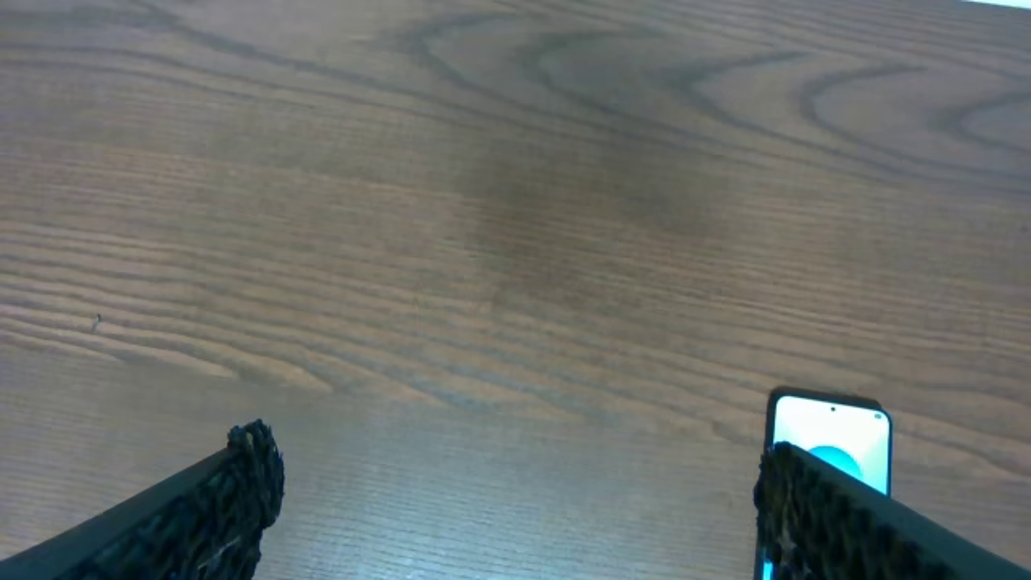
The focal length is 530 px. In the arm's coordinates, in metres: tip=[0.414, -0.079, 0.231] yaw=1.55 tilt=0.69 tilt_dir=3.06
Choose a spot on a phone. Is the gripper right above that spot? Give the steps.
Phone: at (835, 426)
Going straight down, the gripper lands at: (498, 432)
Gap right in the picture ≈ 0.209 m
Gap up in the picture ≈ 0.004 m
Picture right, in the arm's axes = (cos(yaw), sin(yaw)) = (cos(1.55), sin(1.55)) = (0.021, 1.000)
Picture up, in the arm's axes = (-sin(yaw), cos(yaw)) = (-1.000, 0.021)
Move = gap right · picture right + gap up · picture up = 0.209 · (0.021, 1.000) + 0.004 · (-1.000, 0.021) = (0.000, 0.209) m
Target = tip + move = (0.414, -0.079) + (0.000, 0.209) = (0.414, 0.130) m
Distance to move = √(0.000² + 0.209²) = 0.209 m
Lined up (within 0.02 m)? 0.209 ≥ 0.02, so no
